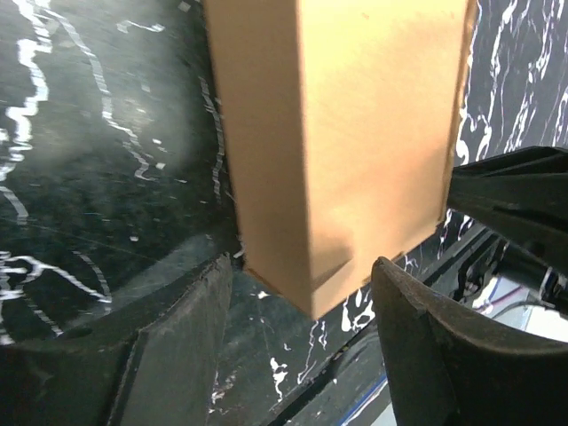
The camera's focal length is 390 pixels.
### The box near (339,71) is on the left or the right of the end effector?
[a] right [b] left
a

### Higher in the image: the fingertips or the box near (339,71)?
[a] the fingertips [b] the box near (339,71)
b

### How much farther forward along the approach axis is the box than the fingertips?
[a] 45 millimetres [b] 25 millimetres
b

